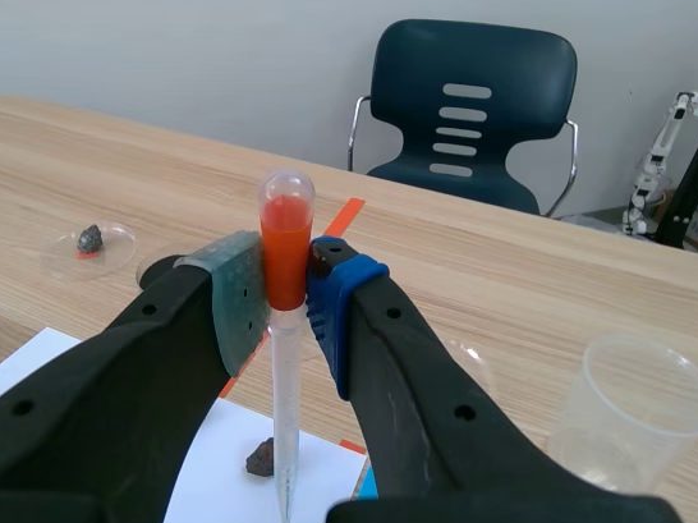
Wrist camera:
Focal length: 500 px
The camera is separated from pixel (56, 9) by 98 cm.
The depth at pixel (123, 1) is 101 cm.
From where the picture was taken, pixel (546, 125) is about 114 cm away.
The distance between the lens and pixel (44, 55) is 103 cm.
The distance from the camera to pixel (301, 77) is 120 cm.
Looking at pixel (367, 170) and pixel (588, 192), the one further back is pixel (588, 192).
Pixel (301, 77) lies at a distance from pixel (123, 1) of about 42 cm.
